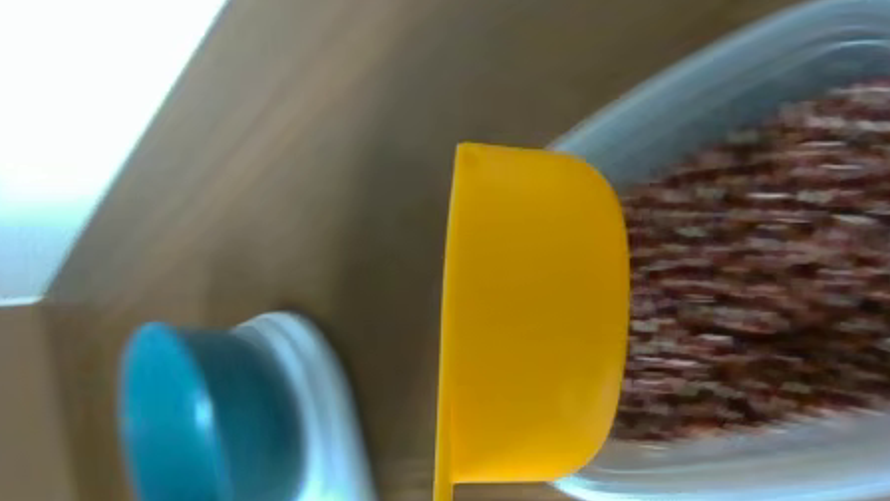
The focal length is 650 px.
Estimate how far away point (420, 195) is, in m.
0.367
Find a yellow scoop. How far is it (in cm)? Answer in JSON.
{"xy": [535, 289], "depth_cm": 10.3}
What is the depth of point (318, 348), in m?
0.432
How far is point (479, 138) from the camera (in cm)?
33.0
